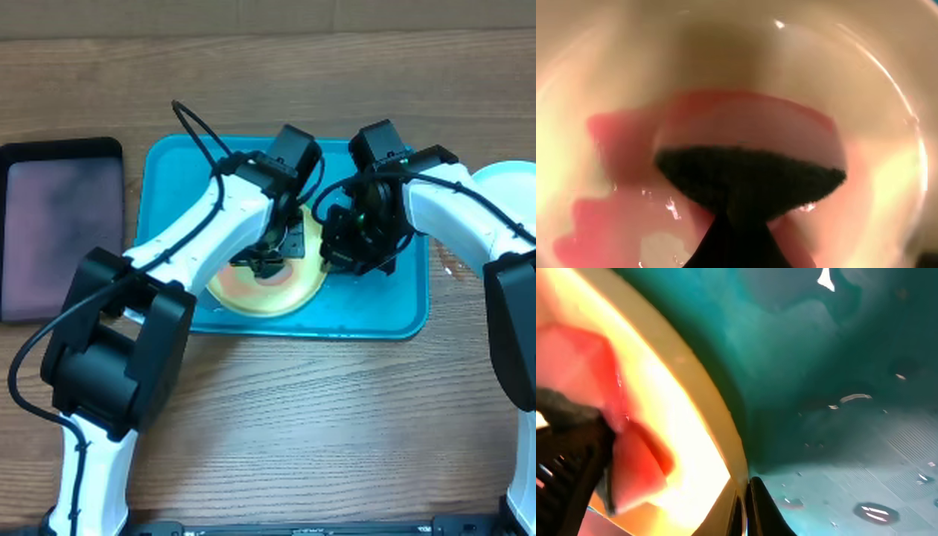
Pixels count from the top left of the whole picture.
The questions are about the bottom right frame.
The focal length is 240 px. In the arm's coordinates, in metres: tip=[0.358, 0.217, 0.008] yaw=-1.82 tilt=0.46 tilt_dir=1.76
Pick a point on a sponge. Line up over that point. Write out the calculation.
Sponge: at (574, 356)
Where the gripper would land: (754, 468)
Offset right in the image ≈ -0.073 m
Offset up in the image ≈ 0.042 m
Image right, in the arm's axes = (cos(yaw), sin(yaw)) = (cos(-1.82), sin(-1.82)) = (-0.247, -0.969)
Image up, in the arm's axes = (-sin(yaw), cos(yaw)) = (0.969, -0.247)
Move = offset right × image right + offset up × image up = -0.073 × (-0.247, -0.969) + 0.042 × (0.969, -0.247) = (0.059, 0.060) m
New position = tip + move = (0.358, 0.217) + (0.059, 0.060) = (0.417, 0.277) m
Distance to move = √(0.059² + 0.060²) = 0.084 m
Already lined up (within 0.02 m)? 0.084 ≥ 0.02, so no
